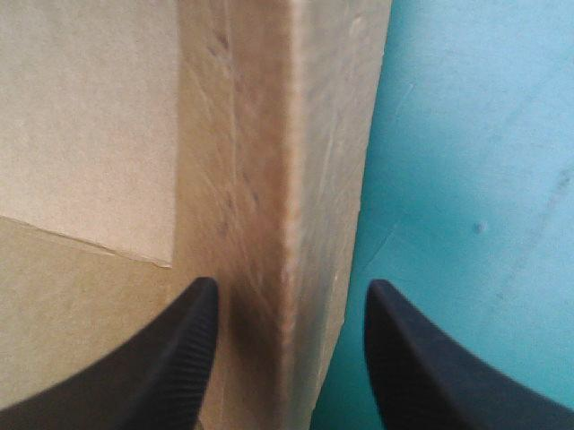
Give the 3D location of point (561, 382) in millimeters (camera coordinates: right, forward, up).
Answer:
(120, 194, -82)

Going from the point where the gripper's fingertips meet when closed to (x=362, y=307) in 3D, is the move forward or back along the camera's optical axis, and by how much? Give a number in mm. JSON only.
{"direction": "forward", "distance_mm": 93}

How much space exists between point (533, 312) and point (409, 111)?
0.102 m

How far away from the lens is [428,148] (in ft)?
0.645

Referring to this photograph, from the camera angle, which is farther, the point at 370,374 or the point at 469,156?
the point at 469,156

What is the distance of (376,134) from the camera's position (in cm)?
20.2

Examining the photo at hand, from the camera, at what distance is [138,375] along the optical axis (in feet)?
0.240

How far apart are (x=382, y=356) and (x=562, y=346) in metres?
0.134

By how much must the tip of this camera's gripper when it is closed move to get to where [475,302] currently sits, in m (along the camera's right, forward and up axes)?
(0.083, 0.077, -0.016)

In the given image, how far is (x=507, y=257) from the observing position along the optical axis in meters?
0.193

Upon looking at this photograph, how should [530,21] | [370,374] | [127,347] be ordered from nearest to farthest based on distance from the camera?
[127,347] < [370,374] < [530,21]

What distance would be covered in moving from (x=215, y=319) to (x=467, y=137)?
134 millimetres

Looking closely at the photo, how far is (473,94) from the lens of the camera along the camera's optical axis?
188 mm

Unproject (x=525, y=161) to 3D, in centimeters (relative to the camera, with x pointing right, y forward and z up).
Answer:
(10.0, 18.6, 1.4)

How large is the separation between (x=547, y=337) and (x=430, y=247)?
0.061 meters

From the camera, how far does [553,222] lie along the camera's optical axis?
0.186 metres

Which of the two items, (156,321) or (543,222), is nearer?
(156,321)

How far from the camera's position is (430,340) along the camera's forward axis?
8.8 centimetres

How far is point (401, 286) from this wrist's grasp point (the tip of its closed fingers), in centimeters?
10.1

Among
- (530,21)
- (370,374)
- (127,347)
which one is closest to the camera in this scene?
(127,347)

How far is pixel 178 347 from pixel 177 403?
0.011 meters

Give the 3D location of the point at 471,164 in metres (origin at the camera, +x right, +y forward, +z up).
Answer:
(0.080, 0.192, 0.013)

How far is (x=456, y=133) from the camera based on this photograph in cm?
19.2

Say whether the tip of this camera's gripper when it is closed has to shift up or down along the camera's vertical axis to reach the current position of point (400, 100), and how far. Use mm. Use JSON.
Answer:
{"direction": "up", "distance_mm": 74}

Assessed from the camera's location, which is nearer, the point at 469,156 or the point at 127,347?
the point at 127,347

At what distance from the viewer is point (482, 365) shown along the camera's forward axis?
0.080 meters

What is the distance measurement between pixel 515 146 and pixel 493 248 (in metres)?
0.045
